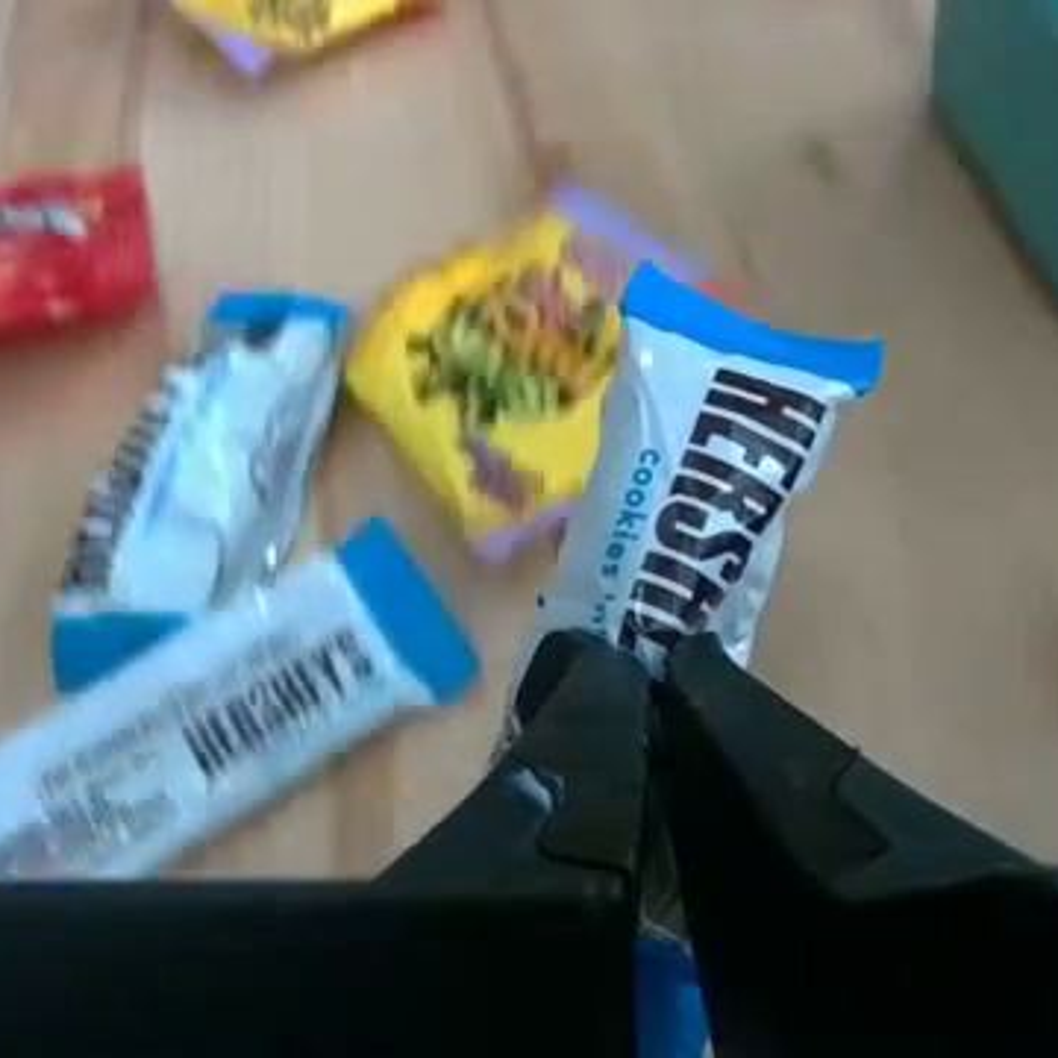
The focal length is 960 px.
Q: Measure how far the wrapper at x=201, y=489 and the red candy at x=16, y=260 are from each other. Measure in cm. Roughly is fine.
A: 9
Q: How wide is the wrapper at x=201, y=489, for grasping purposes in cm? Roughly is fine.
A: 3
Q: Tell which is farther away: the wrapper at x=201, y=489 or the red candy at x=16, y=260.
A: red candy
